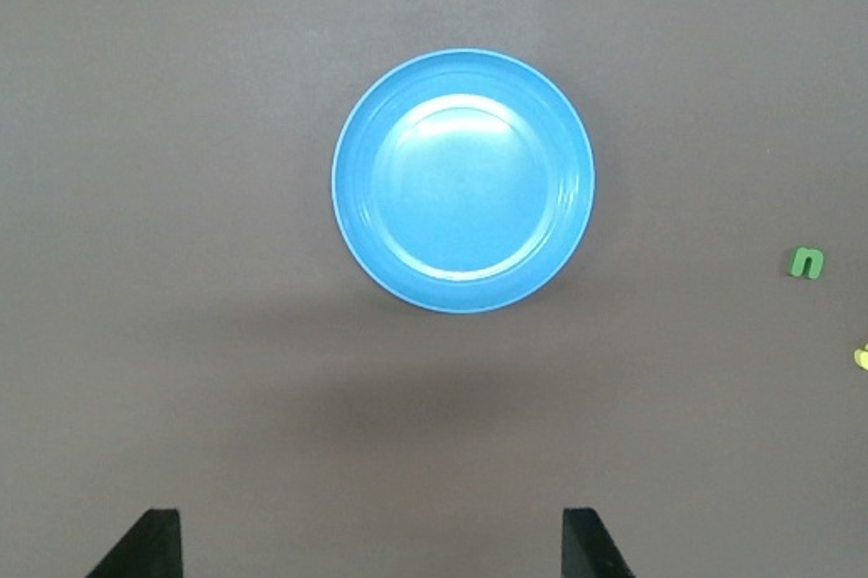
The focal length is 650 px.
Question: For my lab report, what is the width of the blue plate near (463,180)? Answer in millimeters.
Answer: 199 mm

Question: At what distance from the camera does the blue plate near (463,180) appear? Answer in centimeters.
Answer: 50.7 cm

